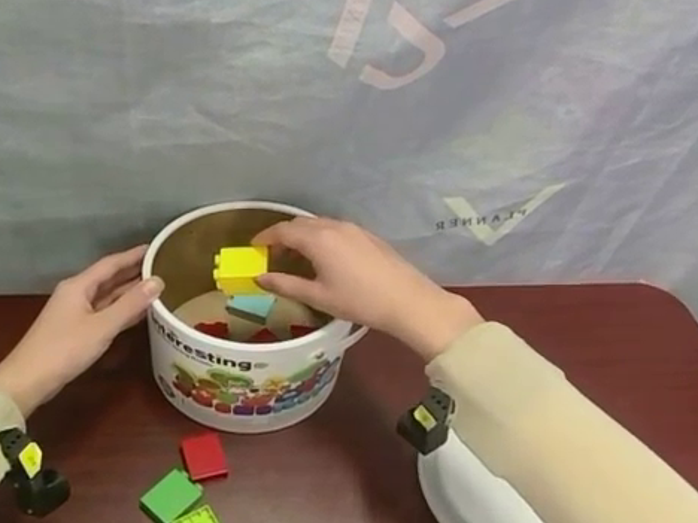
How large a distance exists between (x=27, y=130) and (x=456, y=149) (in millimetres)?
358

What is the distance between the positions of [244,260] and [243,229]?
0.359 ft

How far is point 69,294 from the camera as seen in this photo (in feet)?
1.616

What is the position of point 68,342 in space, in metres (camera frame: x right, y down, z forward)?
(-0.194, 0.063, 0.471)

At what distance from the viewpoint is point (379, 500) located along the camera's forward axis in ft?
1.949

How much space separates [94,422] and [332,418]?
0.684 feet

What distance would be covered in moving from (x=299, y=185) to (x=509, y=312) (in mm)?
266

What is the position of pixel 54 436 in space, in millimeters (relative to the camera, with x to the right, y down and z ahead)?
(-248, 167, 575)

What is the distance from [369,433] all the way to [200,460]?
0.496 feet

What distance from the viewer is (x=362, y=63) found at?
1.599ft

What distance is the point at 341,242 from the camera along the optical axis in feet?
1.632

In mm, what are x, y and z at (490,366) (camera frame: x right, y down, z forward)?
(82, 69, 440)

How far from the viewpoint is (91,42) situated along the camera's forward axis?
1.401ft

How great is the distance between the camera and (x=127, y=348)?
645mm

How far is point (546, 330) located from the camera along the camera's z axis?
0.718m

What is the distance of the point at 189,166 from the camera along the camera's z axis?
55.3 centimetres

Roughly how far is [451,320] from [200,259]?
0.920 ft

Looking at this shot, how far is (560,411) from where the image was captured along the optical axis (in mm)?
413
